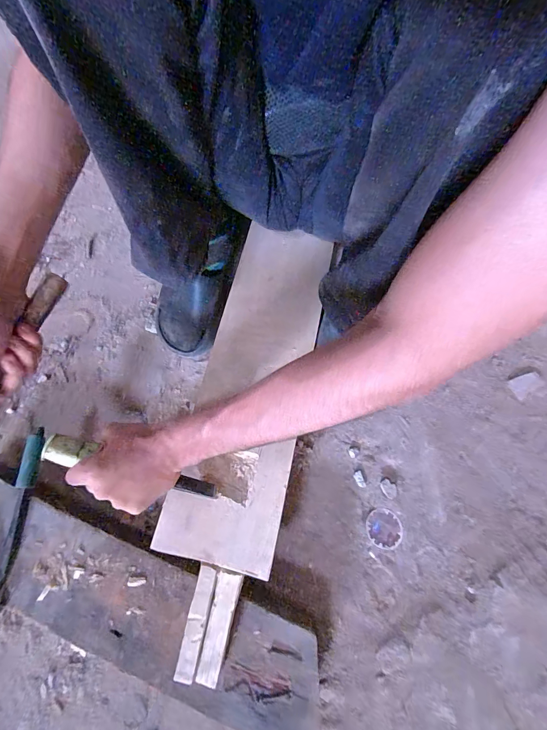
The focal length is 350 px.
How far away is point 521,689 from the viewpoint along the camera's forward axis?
18.93 inches

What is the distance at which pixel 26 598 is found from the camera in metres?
0.408

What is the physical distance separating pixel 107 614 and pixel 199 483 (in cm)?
18.3

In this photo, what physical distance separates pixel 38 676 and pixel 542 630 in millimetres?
665

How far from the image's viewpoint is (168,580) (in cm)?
42.6

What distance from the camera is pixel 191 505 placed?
0.415m

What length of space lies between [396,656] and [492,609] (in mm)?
150

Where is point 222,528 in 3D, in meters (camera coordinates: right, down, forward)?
(-0.060, 0.187, 0.408)

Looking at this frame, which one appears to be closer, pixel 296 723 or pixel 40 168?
pixel 40 168

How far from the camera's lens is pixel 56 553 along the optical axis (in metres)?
0.424

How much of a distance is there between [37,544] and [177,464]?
0.228m

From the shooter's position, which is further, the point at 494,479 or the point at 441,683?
the point at 494,479

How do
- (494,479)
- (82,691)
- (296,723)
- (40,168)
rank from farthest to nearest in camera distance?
1. (494,479)
2. (82,691)
3. (296,723)
4. (40,168)

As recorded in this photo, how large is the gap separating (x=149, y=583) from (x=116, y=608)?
44 mm

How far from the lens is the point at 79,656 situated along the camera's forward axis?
1.489 ft

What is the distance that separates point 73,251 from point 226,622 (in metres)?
0.653

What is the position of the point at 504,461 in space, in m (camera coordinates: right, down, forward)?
(0.378, 0.157, 0.605)

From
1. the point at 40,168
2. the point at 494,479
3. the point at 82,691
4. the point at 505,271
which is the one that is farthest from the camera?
the point at 494,479

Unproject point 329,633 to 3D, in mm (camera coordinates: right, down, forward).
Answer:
(74, 361, 492)

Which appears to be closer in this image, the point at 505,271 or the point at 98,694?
the point at 505,271

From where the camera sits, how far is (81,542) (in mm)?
432

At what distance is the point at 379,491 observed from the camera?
1.840 ft

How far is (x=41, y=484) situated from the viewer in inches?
17.72
